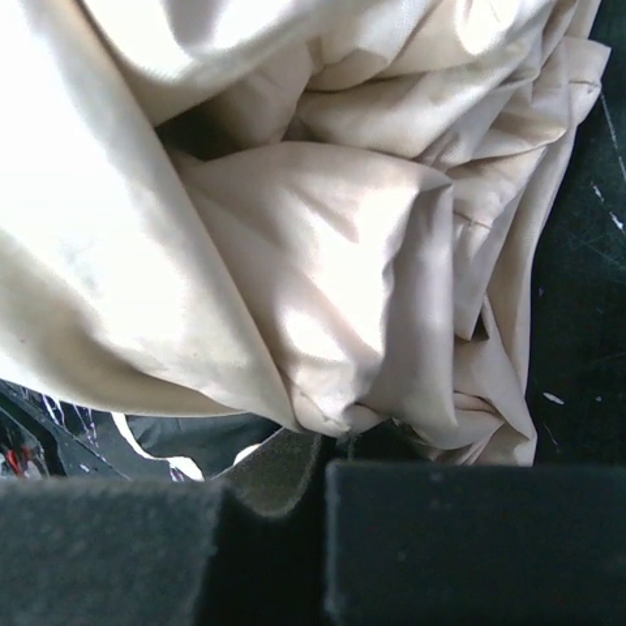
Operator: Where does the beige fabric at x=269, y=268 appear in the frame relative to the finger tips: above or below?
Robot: above
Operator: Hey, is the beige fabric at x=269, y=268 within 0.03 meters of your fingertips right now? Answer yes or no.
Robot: no
